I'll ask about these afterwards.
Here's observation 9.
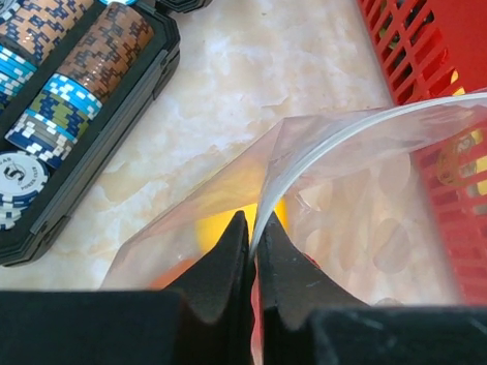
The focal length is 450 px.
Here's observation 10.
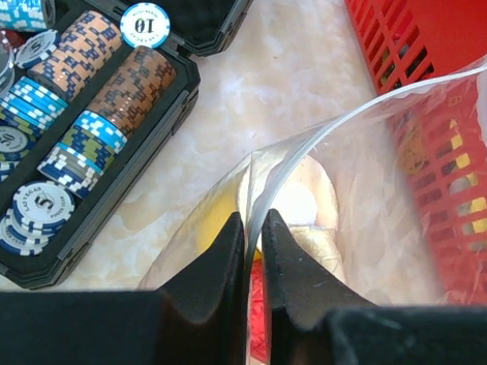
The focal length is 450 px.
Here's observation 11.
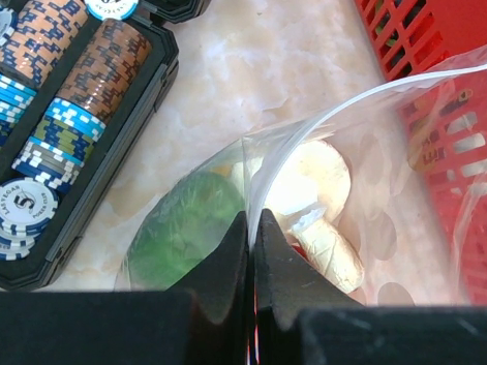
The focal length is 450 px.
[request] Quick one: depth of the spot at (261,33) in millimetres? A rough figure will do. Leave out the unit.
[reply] 397
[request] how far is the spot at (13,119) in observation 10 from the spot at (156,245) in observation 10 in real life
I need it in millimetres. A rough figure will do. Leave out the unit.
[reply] 143
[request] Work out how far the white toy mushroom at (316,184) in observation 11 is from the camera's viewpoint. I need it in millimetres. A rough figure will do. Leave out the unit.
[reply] 243
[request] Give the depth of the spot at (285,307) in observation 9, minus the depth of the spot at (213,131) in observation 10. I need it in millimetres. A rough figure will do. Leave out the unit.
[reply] -332
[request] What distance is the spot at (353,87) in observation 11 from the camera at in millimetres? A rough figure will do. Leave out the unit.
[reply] 401
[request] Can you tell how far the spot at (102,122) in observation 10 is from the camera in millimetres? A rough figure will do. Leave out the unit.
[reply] 320
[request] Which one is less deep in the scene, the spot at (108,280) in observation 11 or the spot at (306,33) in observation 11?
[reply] spot at (108,280) in observation 11
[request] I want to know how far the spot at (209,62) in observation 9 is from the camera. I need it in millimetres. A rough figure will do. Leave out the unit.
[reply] 388
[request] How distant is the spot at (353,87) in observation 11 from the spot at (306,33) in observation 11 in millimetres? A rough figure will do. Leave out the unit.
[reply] 66
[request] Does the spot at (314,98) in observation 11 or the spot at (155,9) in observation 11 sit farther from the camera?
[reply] spot at (314,98) in observation 11
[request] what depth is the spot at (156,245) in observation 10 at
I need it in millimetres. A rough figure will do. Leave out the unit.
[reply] 370
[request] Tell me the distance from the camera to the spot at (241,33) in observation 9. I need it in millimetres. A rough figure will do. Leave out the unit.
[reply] 399
